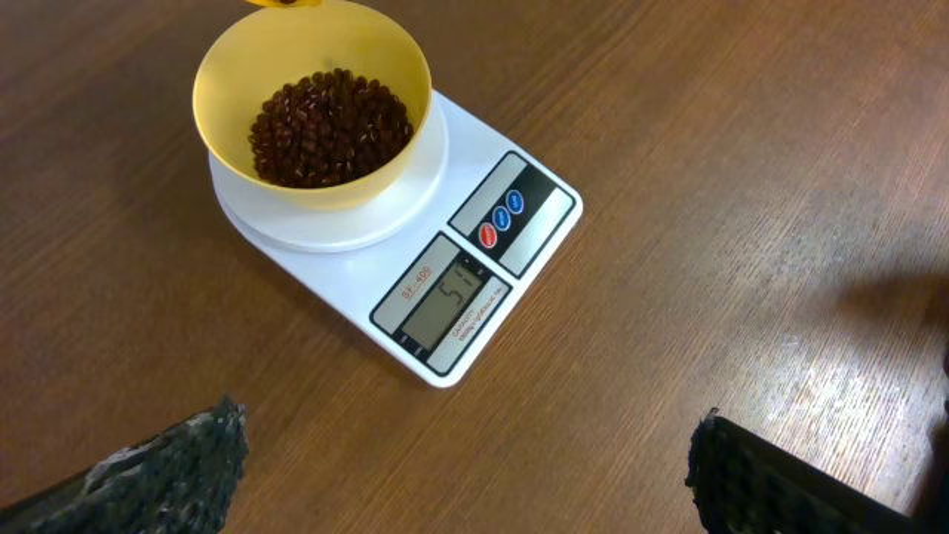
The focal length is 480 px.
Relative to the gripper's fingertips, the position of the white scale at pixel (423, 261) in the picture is higher.
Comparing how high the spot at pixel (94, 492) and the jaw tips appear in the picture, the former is lower.
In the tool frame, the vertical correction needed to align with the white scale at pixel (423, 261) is 50 mm down.
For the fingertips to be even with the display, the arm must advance 174 mm.
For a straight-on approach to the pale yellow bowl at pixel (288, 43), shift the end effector 108 mm to the left and 67 mm up.
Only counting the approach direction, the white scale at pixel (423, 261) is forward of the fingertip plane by 187 mm.
